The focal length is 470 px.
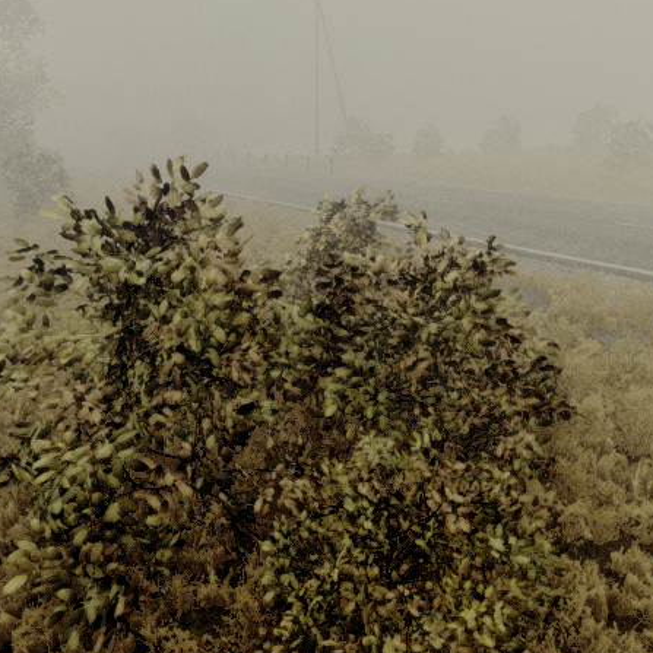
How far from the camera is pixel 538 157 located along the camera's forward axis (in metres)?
30.5

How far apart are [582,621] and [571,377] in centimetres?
403

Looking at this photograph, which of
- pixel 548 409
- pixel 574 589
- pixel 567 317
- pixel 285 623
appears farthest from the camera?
pixel 567 317

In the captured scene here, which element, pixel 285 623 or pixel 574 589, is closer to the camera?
pixel 285 623

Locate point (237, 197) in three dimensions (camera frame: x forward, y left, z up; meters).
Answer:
(23.35, 4.54, 6.42)

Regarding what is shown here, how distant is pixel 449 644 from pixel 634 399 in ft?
17.2

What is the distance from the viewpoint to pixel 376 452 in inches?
126

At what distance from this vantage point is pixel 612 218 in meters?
15.1

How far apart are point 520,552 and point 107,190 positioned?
96.0 ft

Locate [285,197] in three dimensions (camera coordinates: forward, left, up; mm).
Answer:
(21956, 2000, 5996)

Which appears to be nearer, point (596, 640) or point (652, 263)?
point (596, 640)

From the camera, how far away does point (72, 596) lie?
3190 mm

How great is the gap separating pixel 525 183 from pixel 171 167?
2230 cm

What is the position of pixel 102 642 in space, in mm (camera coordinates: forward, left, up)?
(3265, 1651, -2317)

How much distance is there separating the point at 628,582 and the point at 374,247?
5931mm

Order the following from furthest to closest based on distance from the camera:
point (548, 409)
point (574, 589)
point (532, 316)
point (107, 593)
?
point (532, 316) > point (548, 409) > point (574, 589) > point (107, 593)

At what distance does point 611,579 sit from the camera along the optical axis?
14.7 feet

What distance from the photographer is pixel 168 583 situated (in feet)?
13.9

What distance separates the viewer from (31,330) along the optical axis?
3.61 meters

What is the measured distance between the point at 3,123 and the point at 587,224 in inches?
1046

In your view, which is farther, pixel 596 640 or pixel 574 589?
pixel 574 589
